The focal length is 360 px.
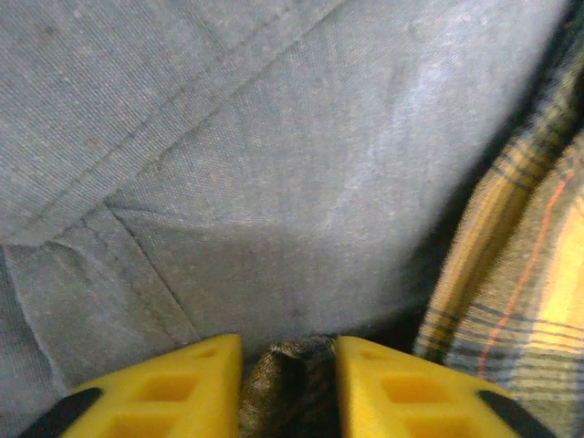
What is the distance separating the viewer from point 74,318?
65 millimetres

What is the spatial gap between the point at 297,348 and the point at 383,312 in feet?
0.088

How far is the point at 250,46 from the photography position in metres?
0.062

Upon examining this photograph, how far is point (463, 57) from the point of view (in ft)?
0.258

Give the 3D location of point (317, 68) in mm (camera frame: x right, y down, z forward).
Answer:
(6, -29, 69)

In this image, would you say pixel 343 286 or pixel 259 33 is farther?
pixel 343 286

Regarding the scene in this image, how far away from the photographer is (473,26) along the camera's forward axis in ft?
0.253

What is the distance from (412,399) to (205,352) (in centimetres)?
4.5

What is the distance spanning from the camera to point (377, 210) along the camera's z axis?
8.3cm

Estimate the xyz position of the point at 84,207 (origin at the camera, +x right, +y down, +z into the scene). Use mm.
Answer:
(-34, -2, 60)

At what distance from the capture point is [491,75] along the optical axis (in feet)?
0.273

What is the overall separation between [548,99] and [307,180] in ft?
0.213

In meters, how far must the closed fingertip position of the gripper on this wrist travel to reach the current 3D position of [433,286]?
0.045

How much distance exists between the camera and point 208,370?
7.1cm

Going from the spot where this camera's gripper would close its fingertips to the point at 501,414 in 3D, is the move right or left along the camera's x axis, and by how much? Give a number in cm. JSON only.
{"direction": "right", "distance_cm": 3.4}

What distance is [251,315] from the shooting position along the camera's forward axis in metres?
0.081

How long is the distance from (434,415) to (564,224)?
6.3 cm

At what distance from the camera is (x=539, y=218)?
8.9 centimetres

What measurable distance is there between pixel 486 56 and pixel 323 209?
0.169 ft

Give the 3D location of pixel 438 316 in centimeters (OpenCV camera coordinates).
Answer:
(4.0, 2.5, 9.4)

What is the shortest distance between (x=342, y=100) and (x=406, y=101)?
0.62 inches

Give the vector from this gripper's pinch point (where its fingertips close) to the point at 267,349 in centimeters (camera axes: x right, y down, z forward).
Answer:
(-0.5, -0.4, -0.8)

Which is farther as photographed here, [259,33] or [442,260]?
[442,260]
